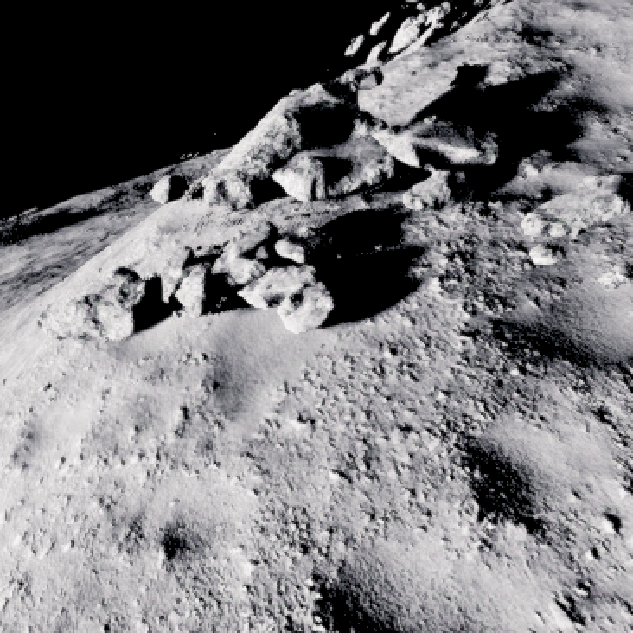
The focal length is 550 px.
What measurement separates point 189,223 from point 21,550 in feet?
14.8

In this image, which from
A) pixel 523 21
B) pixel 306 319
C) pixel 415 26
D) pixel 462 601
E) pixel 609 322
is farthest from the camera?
pixel 415 26

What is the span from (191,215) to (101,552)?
493 cm

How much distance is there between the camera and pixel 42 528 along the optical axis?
4088 mm

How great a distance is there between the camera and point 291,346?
4.62m

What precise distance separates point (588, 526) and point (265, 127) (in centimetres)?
507

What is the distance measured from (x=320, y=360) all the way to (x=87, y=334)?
2.85 metres

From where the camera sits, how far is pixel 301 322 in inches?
176

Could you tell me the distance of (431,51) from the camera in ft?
32.9

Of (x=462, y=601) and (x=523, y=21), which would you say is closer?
(x=462, y=601)

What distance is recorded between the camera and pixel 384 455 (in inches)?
132

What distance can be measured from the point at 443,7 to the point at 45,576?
14.0 meters

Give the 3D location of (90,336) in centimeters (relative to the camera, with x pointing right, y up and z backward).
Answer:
(-227, -26, -601)

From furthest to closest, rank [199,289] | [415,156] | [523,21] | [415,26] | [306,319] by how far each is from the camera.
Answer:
[415,26] → [523,21] → [415,156] → [199,289] → [306,319]

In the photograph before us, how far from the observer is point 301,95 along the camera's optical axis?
6563 mm

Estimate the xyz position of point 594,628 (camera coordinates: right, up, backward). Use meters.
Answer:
(1.23, -1.38, -2.15)

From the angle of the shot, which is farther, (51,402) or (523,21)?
(523,21)

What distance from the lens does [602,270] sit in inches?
161

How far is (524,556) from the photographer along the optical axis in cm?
252

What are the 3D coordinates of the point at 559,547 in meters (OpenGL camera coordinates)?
(1.21, -1.15, -2.50)

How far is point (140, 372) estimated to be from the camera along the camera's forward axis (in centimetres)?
519

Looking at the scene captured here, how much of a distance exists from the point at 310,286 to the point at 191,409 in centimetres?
140
